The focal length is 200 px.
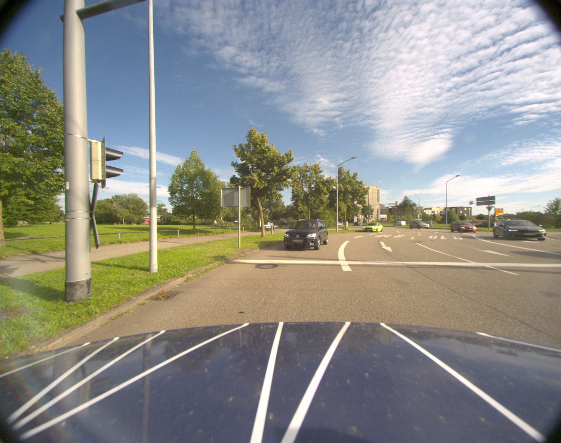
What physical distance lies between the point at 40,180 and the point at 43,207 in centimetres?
2625

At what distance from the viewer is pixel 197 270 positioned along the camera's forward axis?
251 inches

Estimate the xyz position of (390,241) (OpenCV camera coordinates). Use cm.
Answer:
(834, 135, 1509)

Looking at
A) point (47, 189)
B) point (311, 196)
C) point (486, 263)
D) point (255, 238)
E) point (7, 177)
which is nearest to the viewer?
point (486, 263)

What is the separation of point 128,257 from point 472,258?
15.0 meters

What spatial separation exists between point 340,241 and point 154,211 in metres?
13.2

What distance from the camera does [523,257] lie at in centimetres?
817

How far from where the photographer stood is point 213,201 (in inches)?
795

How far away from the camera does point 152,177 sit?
569 cm

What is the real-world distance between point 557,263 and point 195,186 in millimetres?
25980

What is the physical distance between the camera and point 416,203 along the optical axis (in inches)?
2667

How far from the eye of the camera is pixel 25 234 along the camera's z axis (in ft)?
52.5

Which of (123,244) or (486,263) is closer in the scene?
(486,263)

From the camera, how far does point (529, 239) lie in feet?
49.9

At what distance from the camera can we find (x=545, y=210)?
145ft

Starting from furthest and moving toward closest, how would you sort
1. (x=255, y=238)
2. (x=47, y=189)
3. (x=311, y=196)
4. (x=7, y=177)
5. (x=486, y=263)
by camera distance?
(x=311, y=196) > (x=255, y=238) > (x=47, y=189) > (x=7, y=177) > (x=486, y=263)

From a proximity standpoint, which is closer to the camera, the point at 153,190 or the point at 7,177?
the point at 153,190

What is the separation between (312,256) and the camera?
358 inches

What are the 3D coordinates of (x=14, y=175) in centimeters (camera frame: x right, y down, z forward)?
(-1251, -227, 921)

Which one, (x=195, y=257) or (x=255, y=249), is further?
(x=255, y=249)

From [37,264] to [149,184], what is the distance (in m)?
6.42

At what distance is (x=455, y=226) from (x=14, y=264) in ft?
129

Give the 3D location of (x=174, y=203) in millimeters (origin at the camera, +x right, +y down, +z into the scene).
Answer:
(-11462, -2122, 21150)
